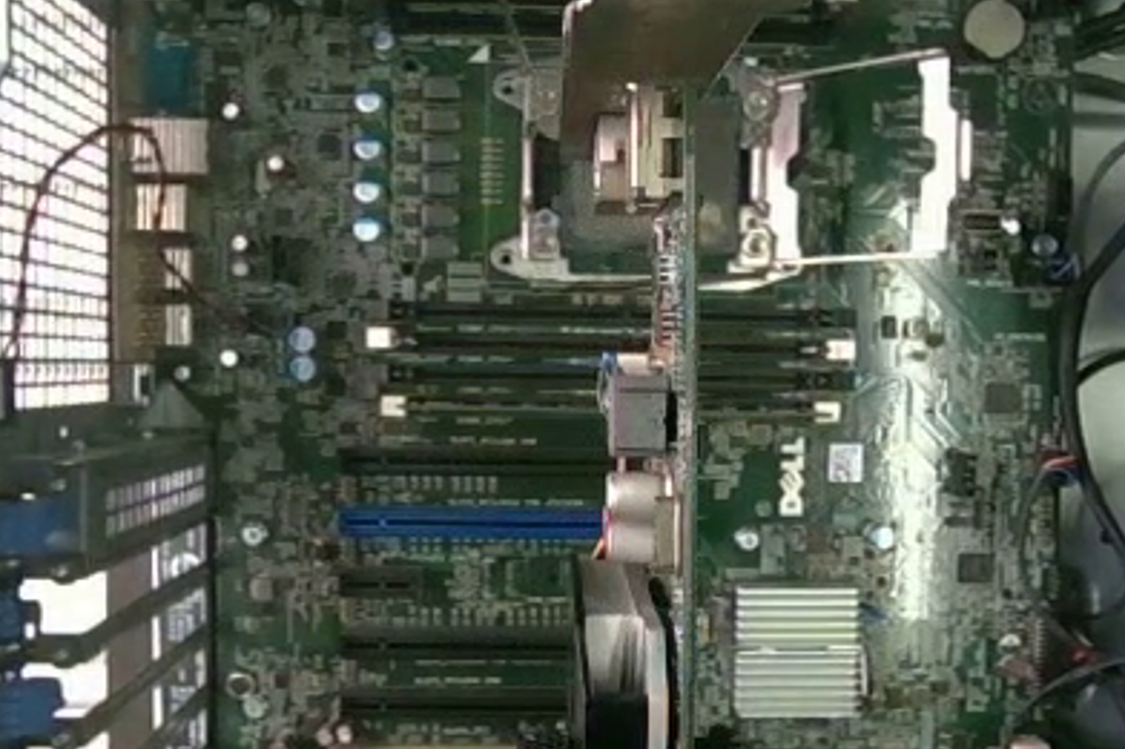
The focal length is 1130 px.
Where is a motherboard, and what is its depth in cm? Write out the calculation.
Position in the image: (414, 291)
Edge pixels: (173, 383), (1050, 328)
Size in the image = sqrt((1050 - 173)**2 + (383 - 328)**2) = 879 px
Real size ~ 29.2 cm
Depth = focal length * real size / size in the image = 1130 * 29.2 / 879 = 37.5 cm
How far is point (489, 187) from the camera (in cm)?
37.1
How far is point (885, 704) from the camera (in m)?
0.385
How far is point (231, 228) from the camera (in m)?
0.368
